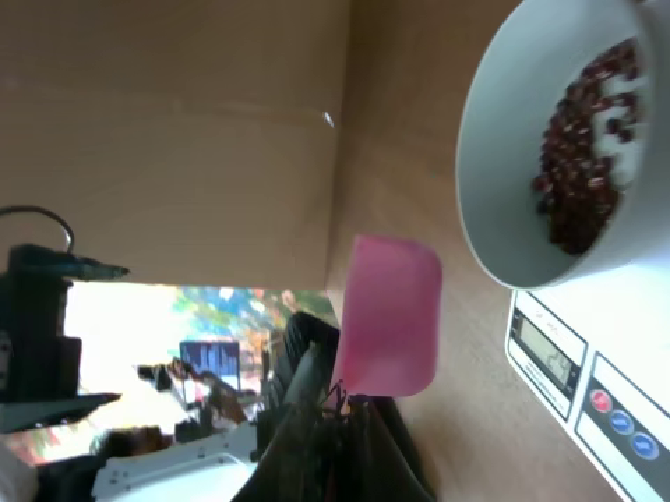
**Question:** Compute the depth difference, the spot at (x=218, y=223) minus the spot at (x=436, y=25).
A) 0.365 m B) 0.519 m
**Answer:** B

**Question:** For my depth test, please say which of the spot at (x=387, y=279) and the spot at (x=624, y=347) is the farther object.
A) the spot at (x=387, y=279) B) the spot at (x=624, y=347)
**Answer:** B

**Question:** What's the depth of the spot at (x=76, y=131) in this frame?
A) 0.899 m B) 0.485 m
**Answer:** A

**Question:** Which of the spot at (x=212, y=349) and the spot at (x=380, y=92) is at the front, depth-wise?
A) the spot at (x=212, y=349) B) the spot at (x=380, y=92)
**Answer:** B

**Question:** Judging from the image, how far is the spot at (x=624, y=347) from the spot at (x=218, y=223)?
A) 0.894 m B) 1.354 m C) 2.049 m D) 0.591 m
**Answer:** A

